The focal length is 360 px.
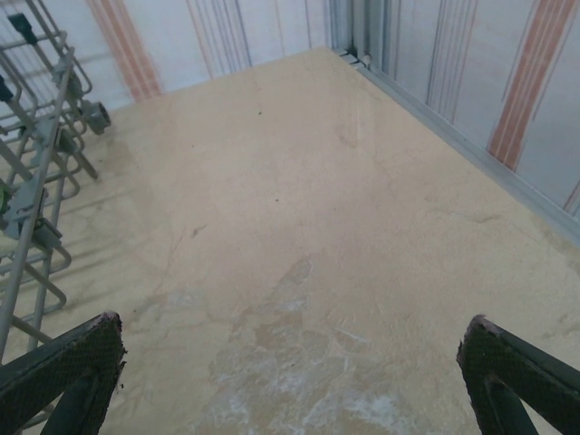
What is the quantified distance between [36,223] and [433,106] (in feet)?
1.287

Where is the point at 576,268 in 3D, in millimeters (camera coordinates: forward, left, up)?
(204, -167, -31)

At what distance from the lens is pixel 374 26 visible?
0.452 meters

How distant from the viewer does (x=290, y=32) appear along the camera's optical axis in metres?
0.464

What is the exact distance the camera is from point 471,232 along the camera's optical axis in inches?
9.13

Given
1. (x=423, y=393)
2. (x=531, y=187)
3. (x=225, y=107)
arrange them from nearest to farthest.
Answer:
1. (x=423, y=393)
2. (x=531, y=187)
3. (x=225, y=107)

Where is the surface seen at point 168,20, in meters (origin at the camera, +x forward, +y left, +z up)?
(0.413, 0.140, 0.227)

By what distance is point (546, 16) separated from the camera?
0.824 ft

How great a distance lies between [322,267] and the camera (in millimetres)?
230

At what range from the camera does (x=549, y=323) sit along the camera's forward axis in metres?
0.186

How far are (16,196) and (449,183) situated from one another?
27.6cm

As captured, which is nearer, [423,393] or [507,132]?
[423,393]

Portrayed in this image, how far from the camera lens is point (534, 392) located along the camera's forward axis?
2.67 inches

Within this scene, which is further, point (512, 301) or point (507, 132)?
point (507, 132)

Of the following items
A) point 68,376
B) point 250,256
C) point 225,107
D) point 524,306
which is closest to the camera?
point 68,376

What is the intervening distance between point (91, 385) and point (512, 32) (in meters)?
0.350

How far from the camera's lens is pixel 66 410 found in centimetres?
7.9

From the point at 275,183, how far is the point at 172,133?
5.79 inches

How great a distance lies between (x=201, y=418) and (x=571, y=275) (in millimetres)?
217

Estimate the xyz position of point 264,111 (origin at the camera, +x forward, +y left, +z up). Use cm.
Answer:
(37.5, 2.5, 11.0)

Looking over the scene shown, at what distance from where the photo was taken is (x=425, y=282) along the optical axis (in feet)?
0.696

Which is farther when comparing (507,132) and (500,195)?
(507,132)

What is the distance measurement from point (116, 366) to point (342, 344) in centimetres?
12.9
